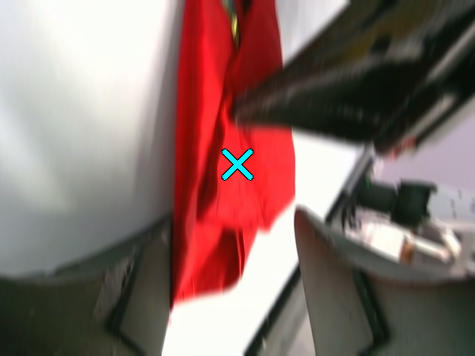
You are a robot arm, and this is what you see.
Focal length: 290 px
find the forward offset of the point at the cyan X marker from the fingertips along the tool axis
Around 0.038 m.
